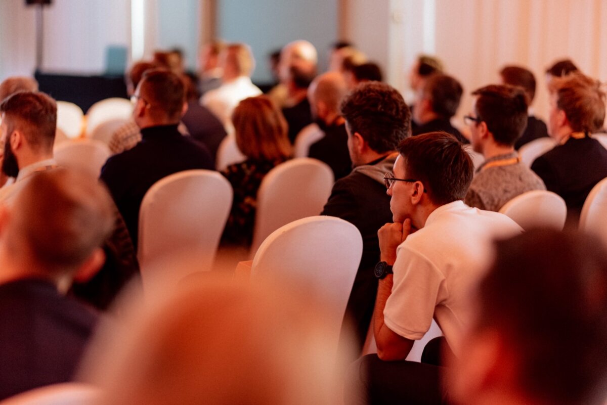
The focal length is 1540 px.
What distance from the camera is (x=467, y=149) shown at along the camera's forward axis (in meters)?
4.85

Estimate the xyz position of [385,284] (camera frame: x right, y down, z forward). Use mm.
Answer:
(248, 248, 4641)

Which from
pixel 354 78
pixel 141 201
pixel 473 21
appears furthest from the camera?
pixel 473 21

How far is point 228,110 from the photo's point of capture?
14.9m

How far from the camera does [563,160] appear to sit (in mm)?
7484

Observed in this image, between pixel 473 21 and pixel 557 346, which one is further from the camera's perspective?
pixel 473 21

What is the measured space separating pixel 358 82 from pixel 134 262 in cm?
761

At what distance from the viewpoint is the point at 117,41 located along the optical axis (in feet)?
73.7

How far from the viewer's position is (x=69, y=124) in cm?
1264

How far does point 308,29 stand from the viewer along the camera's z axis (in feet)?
69.5

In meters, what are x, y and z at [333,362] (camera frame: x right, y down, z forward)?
(0.04, 0.20, 1.90)

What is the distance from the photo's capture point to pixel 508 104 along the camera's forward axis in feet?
22.9

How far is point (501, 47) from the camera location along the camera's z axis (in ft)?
55.2

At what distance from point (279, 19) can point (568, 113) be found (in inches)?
559

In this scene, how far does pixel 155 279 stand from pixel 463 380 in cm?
469

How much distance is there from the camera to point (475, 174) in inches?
266

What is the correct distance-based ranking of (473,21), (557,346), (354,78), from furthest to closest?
(473,21) > (354,78) > (557,346)

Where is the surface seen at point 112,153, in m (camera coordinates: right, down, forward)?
(-1.15, -0.29, 9.27)

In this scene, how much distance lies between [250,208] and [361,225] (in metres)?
2.51

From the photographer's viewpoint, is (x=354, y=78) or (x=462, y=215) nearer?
(x=462, y=215)

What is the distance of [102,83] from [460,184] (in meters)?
13.6

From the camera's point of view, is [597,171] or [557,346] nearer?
[557,346]

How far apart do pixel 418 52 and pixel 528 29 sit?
7.86ft
